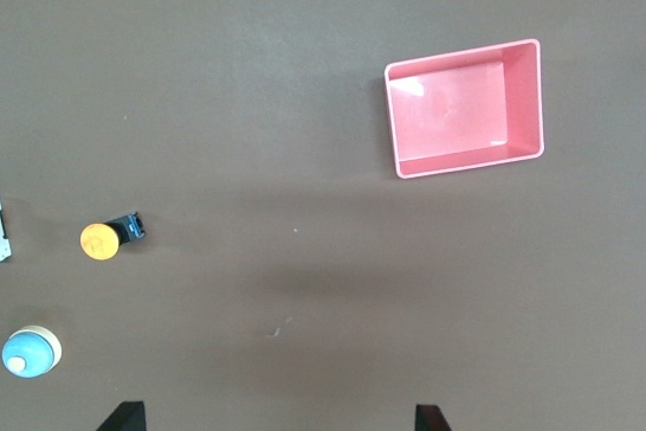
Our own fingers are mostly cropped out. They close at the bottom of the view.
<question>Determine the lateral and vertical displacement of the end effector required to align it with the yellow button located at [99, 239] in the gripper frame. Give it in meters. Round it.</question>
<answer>Left 0.21 meters, then up 0.03 meters.</answer>
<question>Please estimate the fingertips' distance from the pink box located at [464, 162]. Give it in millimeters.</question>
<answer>384 millimeters.</answer>
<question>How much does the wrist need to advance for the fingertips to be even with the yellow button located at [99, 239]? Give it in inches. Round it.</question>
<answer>12 inches.</answer>
